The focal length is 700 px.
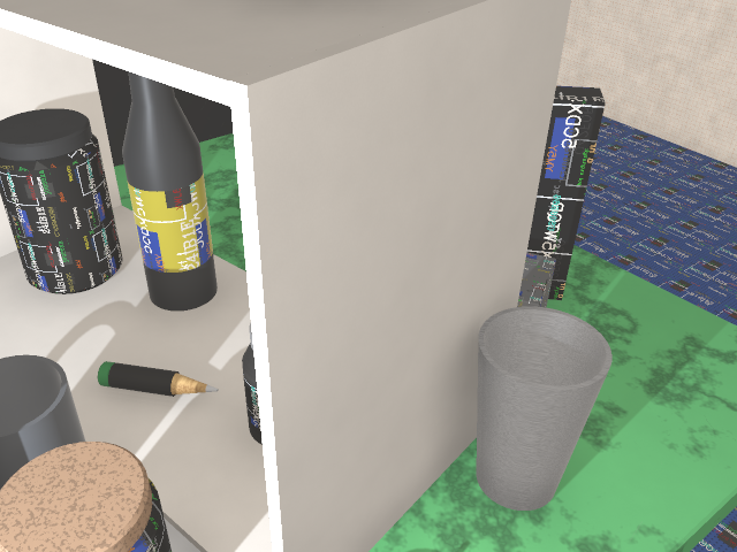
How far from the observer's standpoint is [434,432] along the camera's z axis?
427mm

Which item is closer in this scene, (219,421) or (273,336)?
(273,336)

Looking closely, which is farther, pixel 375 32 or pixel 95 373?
pixel 95 373

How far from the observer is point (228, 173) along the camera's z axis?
831mm

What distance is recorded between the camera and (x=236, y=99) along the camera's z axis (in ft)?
0.683

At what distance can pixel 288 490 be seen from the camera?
31.2 centimetres

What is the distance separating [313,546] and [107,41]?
25.6cm

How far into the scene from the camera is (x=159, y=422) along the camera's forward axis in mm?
484

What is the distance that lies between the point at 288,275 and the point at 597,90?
38.6 centimetres

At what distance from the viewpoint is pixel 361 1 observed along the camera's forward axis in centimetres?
29.0

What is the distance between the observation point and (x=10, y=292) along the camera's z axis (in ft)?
1.990

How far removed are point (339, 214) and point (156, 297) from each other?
370 millimetres

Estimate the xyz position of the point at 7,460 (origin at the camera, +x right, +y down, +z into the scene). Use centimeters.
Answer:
(-19.2, 9.9, 36.0)

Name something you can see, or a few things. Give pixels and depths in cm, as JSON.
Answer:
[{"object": "jar", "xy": [55, 199], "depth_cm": 55.1}, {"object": "marker", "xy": [149, 380], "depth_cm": 49.6}, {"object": "bottle", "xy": [168, 198], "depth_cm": 53.0}, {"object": "cup", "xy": [531, 413], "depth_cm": 38.6}]

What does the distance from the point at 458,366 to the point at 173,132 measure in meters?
0.273

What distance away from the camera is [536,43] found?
33.8 cm

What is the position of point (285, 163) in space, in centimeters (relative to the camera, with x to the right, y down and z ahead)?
(-2.8, -3.7, 22.8)

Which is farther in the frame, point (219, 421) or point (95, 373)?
point (95, 373)
